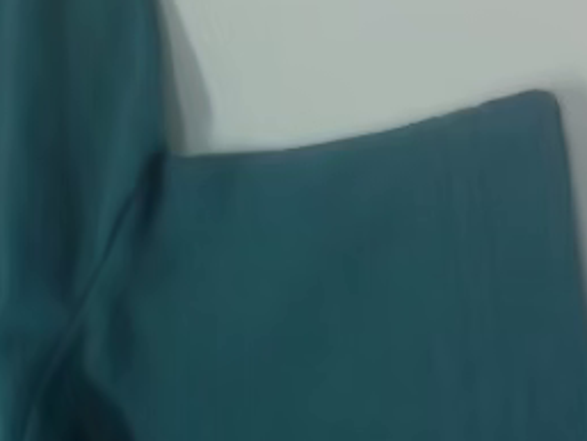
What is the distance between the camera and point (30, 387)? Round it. 26 cm
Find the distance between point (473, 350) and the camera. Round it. 23 cm
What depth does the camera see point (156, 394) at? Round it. 26 cm
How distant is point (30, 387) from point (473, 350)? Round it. 9 cm
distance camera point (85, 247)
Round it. 27 cm
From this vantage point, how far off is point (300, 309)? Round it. 25 cm
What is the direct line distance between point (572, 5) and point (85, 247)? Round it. 10 cm
